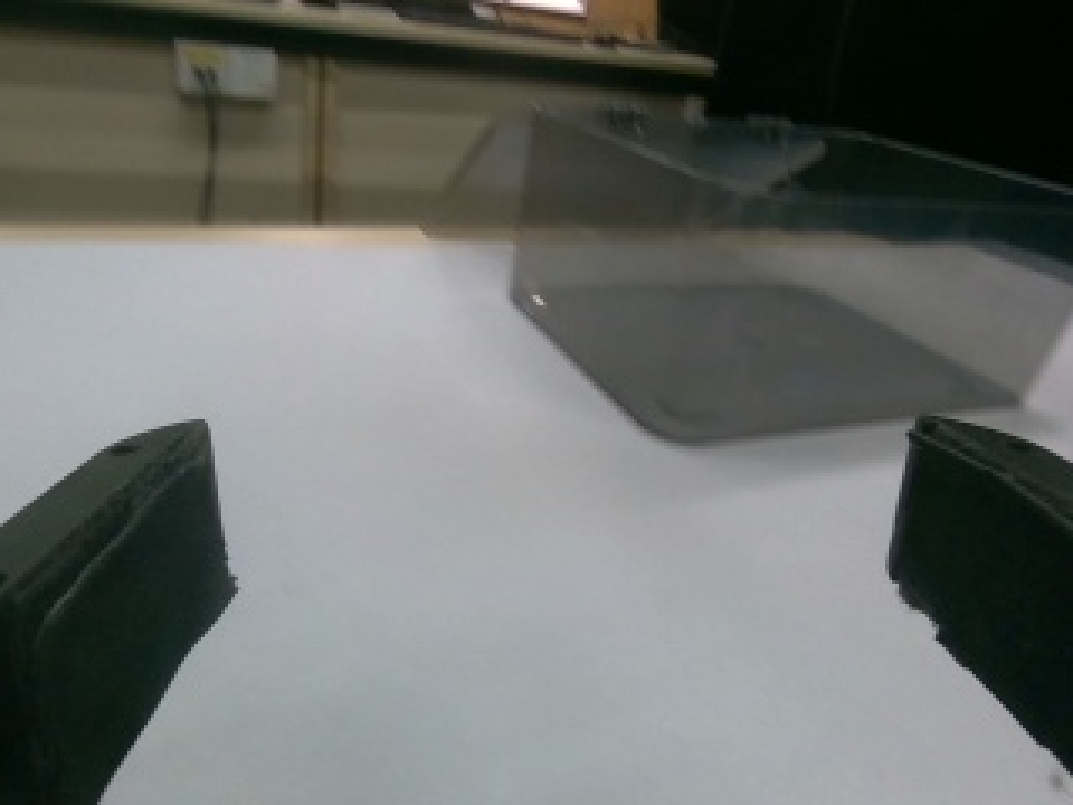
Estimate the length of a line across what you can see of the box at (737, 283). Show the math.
Physical span: about 26.1 cm
Edge pixels: (513, 258), (1066, 322)
Span in the image = sqrt((1066 - 513)^2 + (322 - 258)^2) = 557 px
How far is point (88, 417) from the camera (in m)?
0.248
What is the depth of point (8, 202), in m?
1.269
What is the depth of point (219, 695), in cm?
16.2
